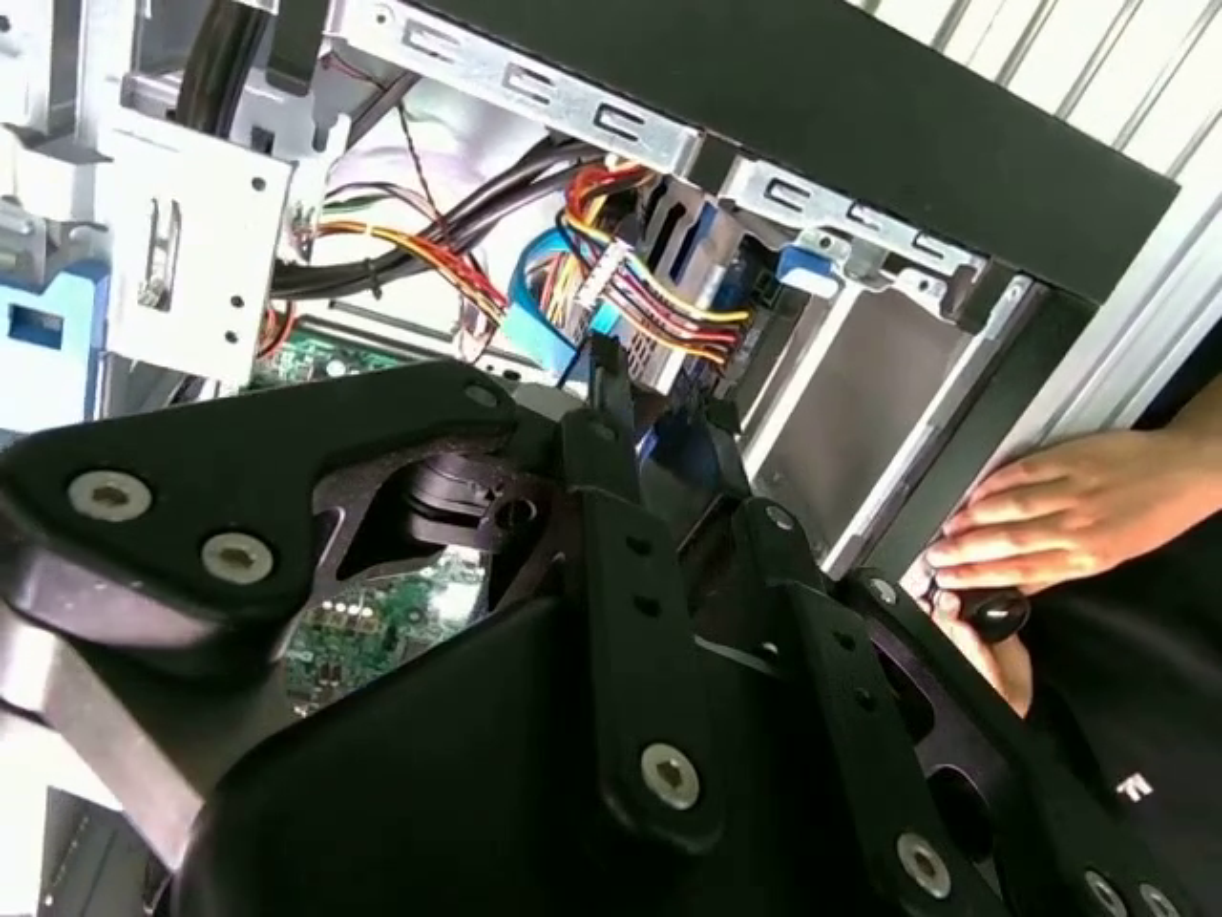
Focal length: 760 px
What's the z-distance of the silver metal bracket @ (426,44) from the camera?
0.161m.

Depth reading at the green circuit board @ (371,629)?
0.441m.

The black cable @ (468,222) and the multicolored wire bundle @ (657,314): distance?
0.113m.

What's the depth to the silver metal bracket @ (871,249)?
0.222m.

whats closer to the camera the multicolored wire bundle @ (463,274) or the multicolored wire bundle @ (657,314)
The multicolored wire bundle @ (657,314).

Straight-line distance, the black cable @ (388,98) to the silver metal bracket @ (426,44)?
0.157m.

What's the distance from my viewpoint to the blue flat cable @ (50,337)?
0.180m.

